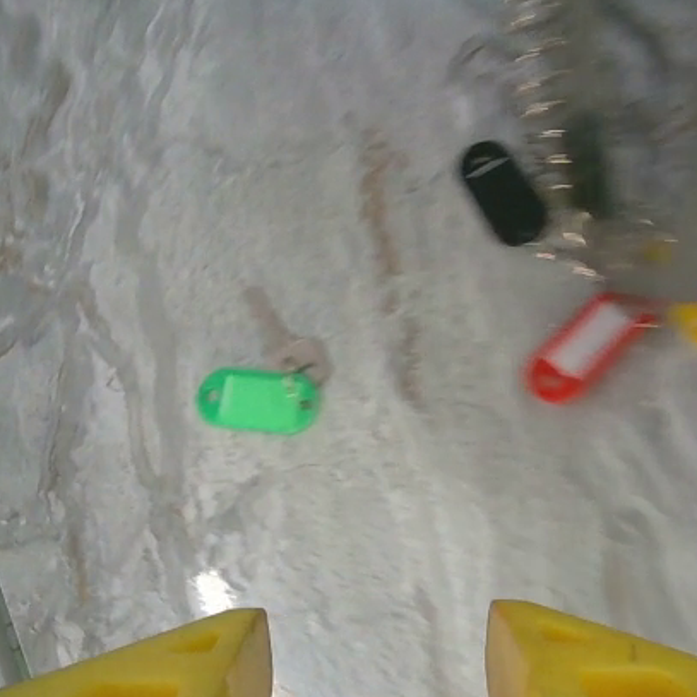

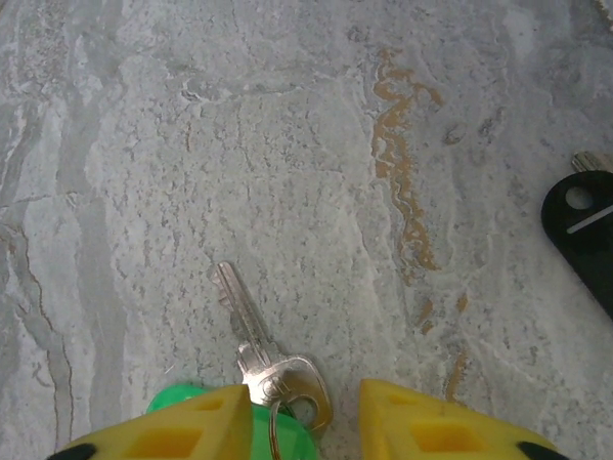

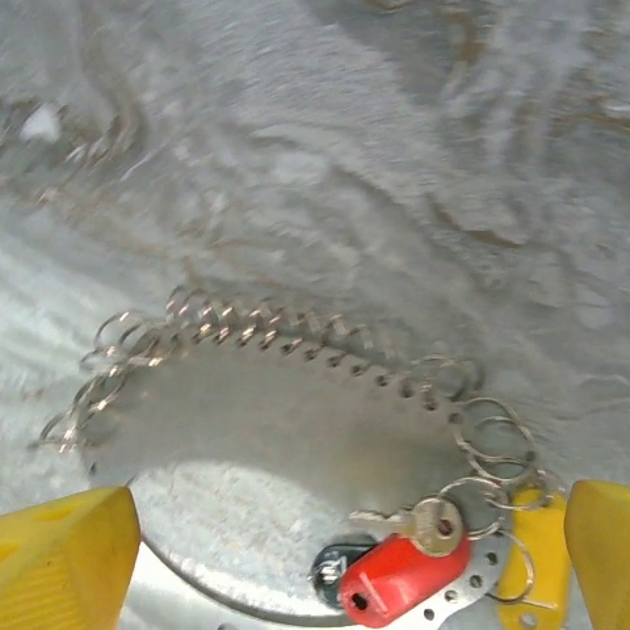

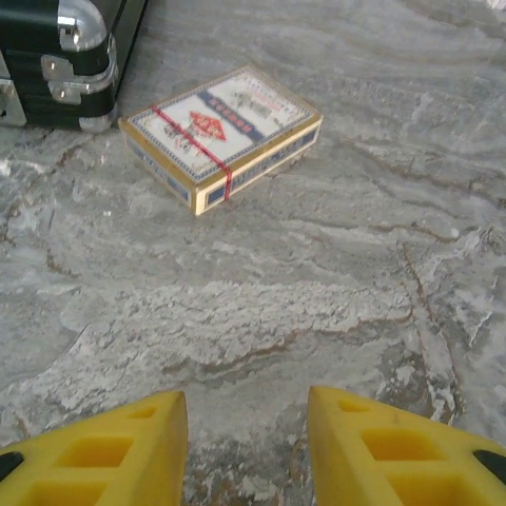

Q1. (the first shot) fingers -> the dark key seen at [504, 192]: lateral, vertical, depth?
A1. 0.047 m to the right, 0.032 m up, 0.178 m forward.

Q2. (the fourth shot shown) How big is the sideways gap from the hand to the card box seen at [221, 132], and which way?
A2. 0.011 m to the left.

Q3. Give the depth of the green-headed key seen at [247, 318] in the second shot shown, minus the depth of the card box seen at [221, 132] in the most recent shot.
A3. -0.088 m.

